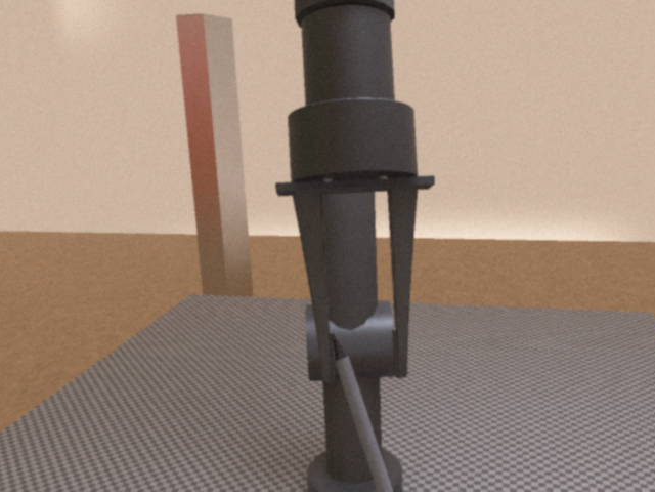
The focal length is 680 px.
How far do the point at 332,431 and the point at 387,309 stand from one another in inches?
5.92

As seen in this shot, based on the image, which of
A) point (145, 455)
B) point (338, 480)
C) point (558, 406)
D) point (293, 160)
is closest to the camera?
point (293, 160)

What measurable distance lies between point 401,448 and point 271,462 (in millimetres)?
168

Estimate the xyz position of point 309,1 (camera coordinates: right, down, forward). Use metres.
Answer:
(-0.011, -0.149, 0.415)

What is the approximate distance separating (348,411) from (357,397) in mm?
319

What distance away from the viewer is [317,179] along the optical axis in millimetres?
418

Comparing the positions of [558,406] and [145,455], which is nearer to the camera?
[145,455]

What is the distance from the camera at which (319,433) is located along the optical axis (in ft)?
3.048

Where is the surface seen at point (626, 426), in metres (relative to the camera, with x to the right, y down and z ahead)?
(0.403, 0.243, 0.900)

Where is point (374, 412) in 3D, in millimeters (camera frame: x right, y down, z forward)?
(51, 182, 741)

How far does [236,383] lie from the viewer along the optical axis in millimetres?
1091

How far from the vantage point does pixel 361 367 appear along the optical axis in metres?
0.709

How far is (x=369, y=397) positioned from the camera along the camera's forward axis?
733mm

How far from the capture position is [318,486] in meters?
0.752

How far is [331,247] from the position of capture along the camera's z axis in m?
0.686

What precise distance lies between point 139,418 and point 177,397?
7.5 centimetres

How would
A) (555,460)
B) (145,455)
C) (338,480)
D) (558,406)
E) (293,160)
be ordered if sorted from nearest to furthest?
(293,160) < (338,480) < (555,460) < (145,455) < (558,406)

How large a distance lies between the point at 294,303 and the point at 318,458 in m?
0.666

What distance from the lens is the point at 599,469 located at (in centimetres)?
80.9

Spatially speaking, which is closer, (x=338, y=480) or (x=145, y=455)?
(x=338, y=480)

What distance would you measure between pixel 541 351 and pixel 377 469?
2.652 feet

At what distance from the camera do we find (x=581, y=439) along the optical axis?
87.7 centimetres
